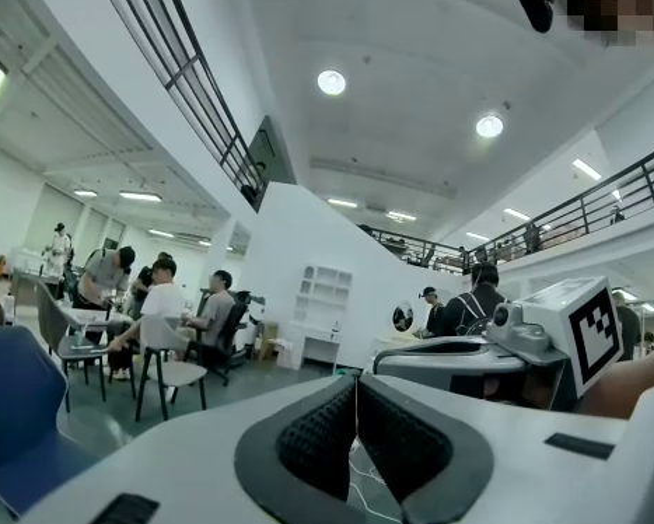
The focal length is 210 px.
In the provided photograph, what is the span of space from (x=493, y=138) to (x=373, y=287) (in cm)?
502.9

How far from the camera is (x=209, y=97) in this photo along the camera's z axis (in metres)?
2.621

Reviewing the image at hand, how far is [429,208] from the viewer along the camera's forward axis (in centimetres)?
797.1

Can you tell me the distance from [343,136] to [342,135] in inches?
2.99

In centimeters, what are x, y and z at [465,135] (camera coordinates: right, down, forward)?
(351.9, -342.3, 443.0)

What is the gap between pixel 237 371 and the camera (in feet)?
9.456

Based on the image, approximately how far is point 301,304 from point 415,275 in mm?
2795

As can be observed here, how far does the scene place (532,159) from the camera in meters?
3.665

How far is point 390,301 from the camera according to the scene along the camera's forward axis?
452.0 centimetres

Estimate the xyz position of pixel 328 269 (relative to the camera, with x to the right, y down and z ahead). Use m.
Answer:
(0.026, 0.160, 4.443)

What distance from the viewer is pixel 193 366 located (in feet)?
5.140

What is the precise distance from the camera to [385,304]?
4.475 m

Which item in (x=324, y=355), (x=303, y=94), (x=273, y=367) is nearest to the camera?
(x=273, y=367)

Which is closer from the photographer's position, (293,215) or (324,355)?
(324,355)

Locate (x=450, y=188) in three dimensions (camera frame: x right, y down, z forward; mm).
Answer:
(4277, -2678, 6553)

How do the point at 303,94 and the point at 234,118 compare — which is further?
the point at 303,94

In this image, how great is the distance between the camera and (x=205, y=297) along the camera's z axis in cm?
303.2

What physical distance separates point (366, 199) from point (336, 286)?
18.402ft

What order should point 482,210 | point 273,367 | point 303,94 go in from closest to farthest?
point 273,367
point 303,94
point 482,210

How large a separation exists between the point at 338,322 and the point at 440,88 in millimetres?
5646

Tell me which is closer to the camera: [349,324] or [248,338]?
[248,338]

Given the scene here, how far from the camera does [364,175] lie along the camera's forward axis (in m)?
7.341

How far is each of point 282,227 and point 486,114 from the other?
5553 mm
